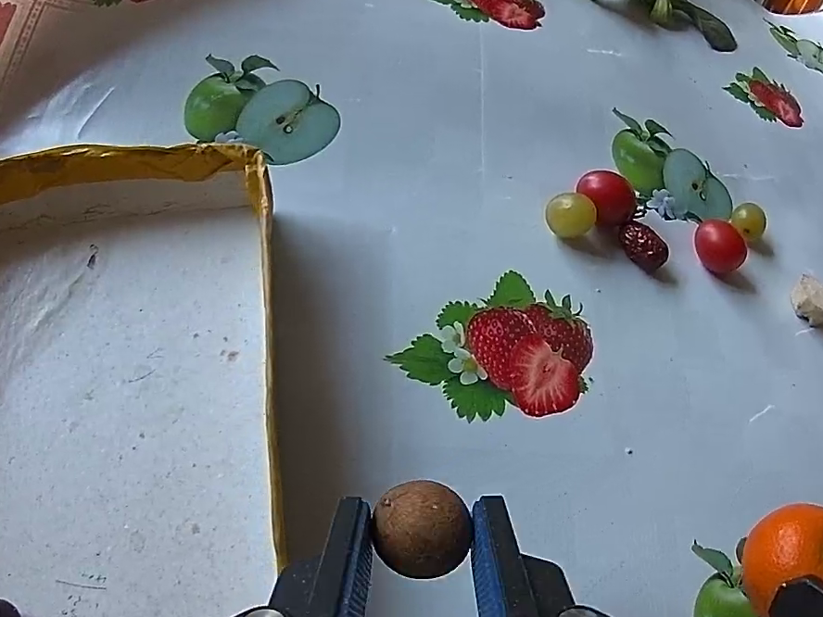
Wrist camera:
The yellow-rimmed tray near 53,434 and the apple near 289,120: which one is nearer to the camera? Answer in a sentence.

The yellow-rimmed tray is nearer the lens.

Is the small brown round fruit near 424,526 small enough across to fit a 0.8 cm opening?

no

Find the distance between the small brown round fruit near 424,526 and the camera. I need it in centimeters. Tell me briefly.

Depth: 11.0 cm.

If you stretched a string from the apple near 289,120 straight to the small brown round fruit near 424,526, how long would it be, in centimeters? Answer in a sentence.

I'd say 25.5 cm.

